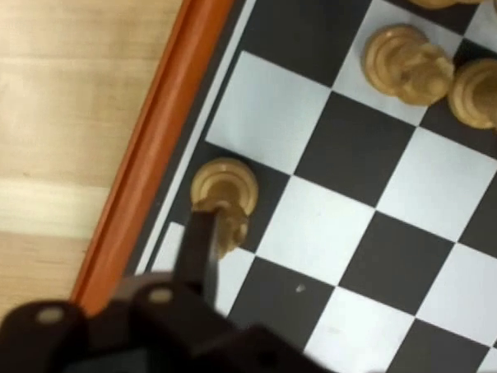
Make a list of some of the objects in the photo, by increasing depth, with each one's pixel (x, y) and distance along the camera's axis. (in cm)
wooden chess piece: [399, 61], 19.9 cm
wooden chess piece: [228, 187], 25.0 cm

